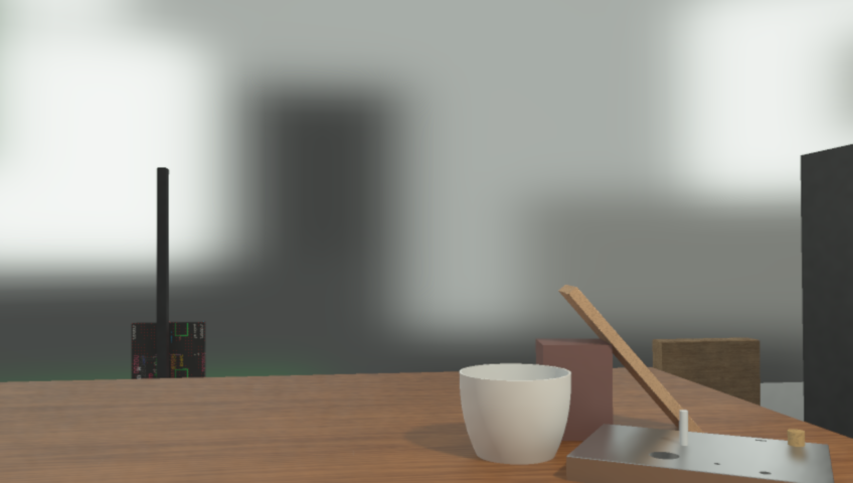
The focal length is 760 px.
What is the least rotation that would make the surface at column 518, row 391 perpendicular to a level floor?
2°
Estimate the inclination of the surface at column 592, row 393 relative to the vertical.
0°
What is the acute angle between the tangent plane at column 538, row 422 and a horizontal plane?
80°
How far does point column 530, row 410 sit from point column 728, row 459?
17.4 cm
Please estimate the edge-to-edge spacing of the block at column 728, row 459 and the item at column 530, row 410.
2.3 cm
